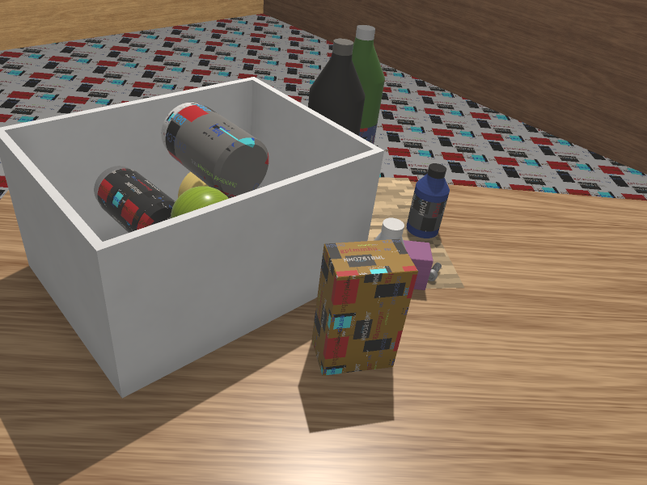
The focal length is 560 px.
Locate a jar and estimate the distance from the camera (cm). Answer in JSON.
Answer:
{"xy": [131, 199], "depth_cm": 71.5}

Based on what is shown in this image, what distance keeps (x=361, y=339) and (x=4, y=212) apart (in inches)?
25.24

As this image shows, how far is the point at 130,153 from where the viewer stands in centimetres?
84.0

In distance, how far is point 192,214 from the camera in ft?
1.964

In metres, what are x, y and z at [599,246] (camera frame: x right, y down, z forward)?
(0.506, 0.007, 1.033)

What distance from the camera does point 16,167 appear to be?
0.674m

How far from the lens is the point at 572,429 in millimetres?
696

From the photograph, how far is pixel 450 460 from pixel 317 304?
24.2cm

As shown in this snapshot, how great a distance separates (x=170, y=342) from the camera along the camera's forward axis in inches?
26.44

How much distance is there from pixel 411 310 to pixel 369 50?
424 millimetres

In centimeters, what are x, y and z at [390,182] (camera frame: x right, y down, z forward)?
(13.5, -12.2, 114.3)

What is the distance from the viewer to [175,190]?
36.66 inches

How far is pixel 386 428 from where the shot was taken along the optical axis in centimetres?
66.9

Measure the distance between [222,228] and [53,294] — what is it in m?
0.299

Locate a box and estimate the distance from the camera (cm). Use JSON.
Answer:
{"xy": [361, 305], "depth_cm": 66.1}

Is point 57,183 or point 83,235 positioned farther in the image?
point 57,183

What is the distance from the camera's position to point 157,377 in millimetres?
689

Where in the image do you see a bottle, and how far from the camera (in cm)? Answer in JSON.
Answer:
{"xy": [429, 203], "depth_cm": 95.2}

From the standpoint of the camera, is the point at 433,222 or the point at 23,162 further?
the point at 433,222

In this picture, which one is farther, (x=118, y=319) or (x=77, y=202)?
(x=77, y=202)
